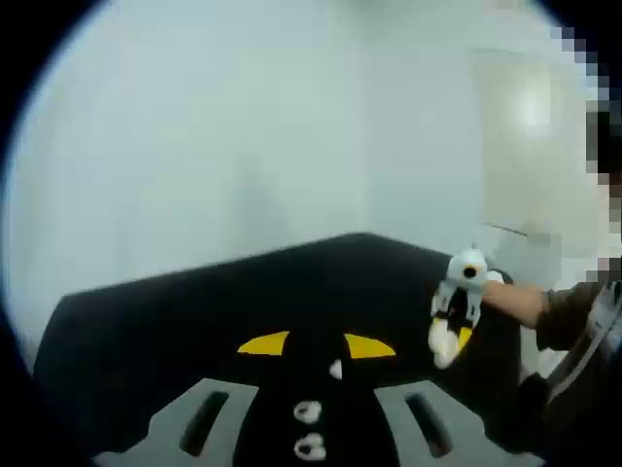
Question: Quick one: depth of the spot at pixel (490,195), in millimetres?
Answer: 518 mm

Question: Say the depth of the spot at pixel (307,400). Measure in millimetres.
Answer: 174 mm

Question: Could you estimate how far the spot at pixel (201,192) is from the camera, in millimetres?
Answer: 454 mm

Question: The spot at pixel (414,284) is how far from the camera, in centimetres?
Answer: 44.9 cm

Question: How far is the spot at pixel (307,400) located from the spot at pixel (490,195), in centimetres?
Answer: 78.2 cm

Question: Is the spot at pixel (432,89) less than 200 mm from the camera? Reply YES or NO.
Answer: NO

